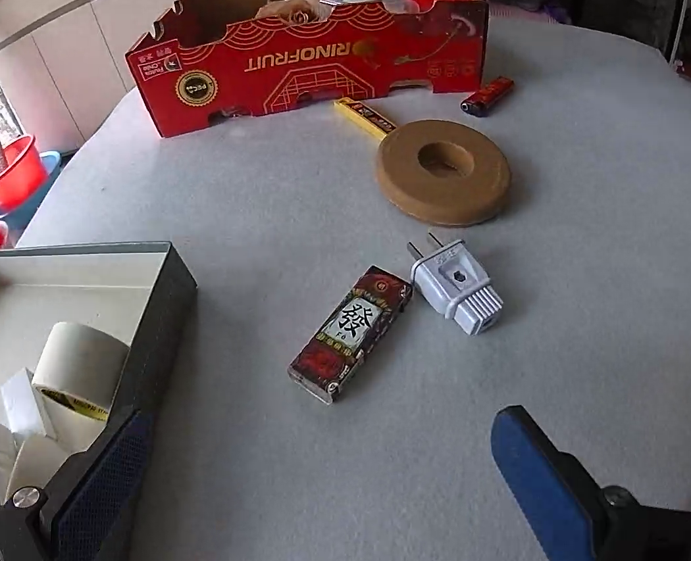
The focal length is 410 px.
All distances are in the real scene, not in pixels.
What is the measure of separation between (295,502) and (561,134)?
0.31 metres

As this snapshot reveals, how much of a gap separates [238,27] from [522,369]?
288mm

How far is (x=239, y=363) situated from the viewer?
0.18m

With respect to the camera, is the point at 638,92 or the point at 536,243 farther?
the point at 638,92

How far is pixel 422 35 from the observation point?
0.894ft

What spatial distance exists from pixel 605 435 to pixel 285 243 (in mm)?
193

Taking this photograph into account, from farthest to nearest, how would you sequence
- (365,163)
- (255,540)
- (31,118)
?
(31,118)
(365,163)
(255,540)

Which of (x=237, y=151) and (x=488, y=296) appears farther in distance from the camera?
(x=237, y=151)

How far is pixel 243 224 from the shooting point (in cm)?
23.8

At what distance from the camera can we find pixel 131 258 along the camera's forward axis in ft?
0.63

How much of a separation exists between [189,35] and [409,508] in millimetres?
484

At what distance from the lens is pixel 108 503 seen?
7.1 centimetres

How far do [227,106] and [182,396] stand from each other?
0.24m

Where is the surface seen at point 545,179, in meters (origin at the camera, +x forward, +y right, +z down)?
(0.243, 0.135, -0.068)

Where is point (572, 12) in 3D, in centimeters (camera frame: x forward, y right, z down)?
(95.0, 75.5, -87.6)

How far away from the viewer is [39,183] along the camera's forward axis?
3.653 ft

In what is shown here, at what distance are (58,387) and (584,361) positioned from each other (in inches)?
9.07

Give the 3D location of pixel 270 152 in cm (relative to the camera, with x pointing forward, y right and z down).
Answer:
(28.2, -5.4, -9.4)

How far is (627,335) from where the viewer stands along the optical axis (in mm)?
172

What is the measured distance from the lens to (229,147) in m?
0.29

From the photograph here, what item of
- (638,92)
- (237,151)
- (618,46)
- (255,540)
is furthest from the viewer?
(618,46)

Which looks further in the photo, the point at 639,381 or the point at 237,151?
the point at 237,151

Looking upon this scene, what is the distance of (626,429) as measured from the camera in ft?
0.47
